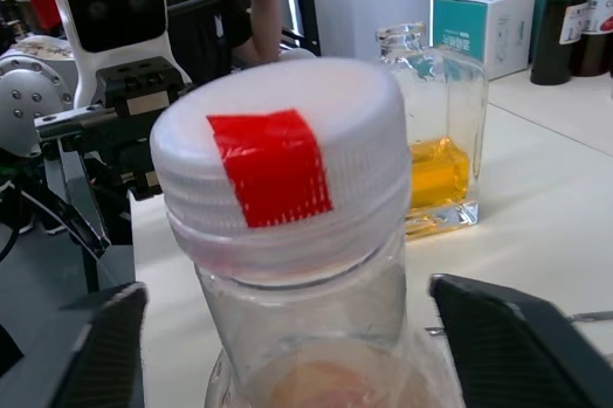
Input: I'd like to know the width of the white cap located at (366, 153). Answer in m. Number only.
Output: 0.03
